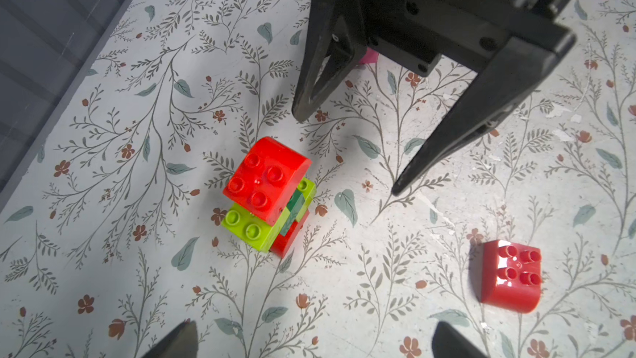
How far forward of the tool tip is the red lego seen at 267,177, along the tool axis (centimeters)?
6.6
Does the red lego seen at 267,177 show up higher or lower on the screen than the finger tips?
higher
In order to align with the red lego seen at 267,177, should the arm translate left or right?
left
